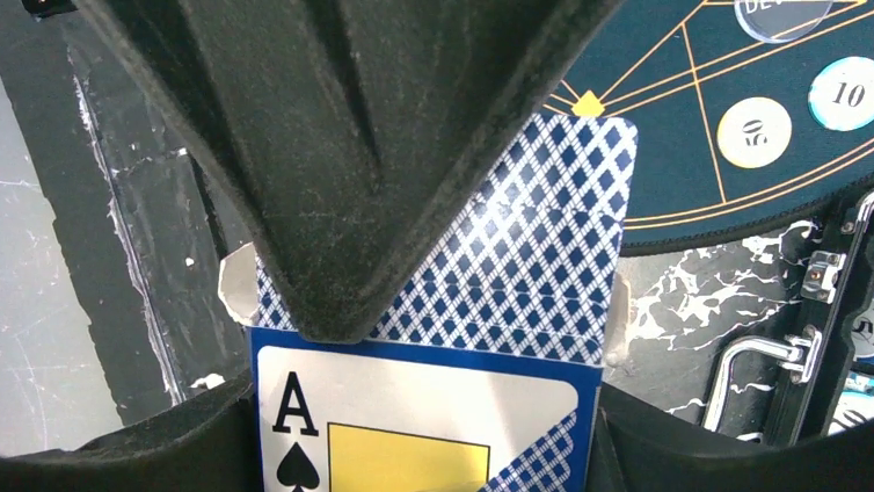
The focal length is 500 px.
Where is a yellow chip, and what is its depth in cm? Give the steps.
Pixel: (757, 124)
Opposite edges: (716, 133), (791, 133)
Apparent size = 791 − 716 = 75 px
True size ≈ 4.2 cm
Distance = focal length × true size / apparent size = 500 × 4.2 / 75 = 28.0 cm
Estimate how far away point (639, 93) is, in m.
0.300
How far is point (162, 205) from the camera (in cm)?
35.9
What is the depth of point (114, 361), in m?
0.379
